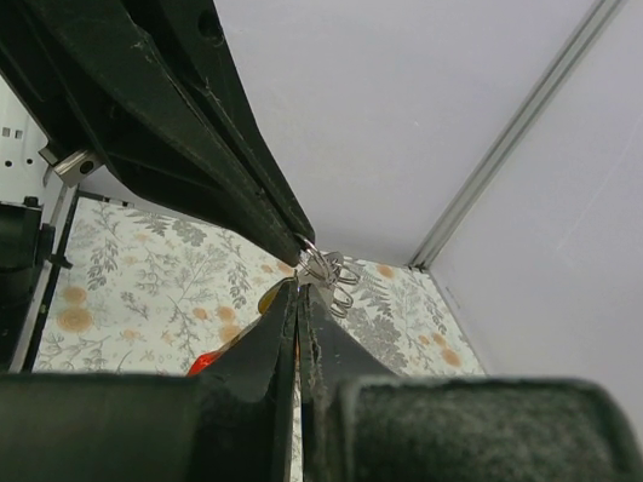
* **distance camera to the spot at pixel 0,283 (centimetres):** 49
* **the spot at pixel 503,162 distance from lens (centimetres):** 95
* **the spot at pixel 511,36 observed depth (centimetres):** 81
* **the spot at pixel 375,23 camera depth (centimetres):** 74
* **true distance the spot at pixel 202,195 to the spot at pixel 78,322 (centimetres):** 47
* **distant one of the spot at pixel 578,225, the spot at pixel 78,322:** spot at pixel 578,225
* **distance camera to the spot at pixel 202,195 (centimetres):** 18
